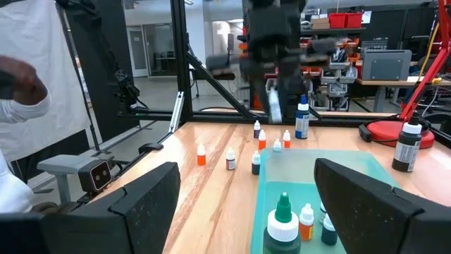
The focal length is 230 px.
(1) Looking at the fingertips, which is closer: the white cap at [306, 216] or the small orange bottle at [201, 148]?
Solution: white cap
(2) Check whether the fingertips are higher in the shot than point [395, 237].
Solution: yes
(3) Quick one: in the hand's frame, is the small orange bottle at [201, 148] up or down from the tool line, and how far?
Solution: down 162 mm
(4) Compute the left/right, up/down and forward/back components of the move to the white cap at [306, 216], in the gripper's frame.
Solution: right 92 mm, then down 151 mm, then forward 137 mm
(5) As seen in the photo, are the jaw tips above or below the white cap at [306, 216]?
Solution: above
